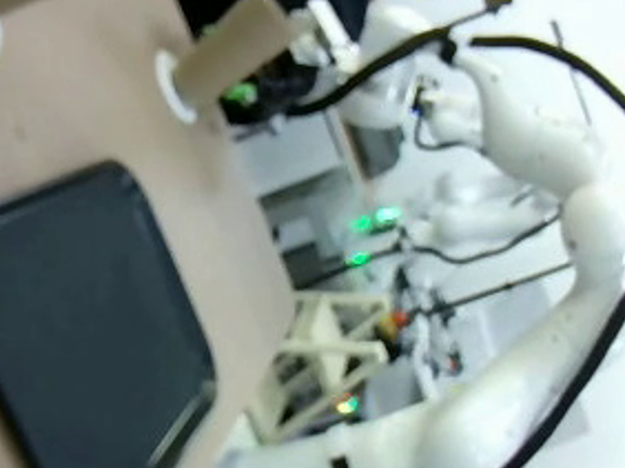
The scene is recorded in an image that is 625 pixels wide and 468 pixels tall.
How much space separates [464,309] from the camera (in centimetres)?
296.8

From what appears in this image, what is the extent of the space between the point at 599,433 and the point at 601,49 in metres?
1.61

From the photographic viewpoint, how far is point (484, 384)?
104.8 centimetres

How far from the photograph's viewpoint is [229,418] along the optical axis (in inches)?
33.29

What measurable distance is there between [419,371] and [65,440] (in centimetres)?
222.9

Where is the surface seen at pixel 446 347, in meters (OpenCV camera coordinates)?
(0.491, 0.404, 2.904)

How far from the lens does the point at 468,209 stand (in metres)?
2.49

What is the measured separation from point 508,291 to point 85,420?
2.51m

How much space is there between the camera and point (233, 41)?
100.9 cm

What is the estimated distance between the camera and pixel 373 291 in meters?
2.48

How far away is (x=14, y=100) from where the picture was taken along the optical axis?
0.64 meters

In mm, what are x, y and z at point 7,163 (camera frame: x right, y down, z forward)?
(-235, -57, 598)

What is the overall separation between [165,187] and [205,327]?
16.1 cm

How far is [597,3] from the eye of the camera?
3.08 m

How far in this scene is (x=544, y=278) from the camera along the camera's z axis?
113.60 inches

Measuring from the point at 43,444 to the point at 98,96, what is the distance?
40.0 centimetres

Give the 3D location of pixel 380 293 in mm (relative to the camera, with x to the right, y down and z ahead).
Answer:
(210, 182, 2493)

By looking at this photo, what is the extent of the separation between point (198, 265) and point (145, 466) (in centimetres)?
31.0
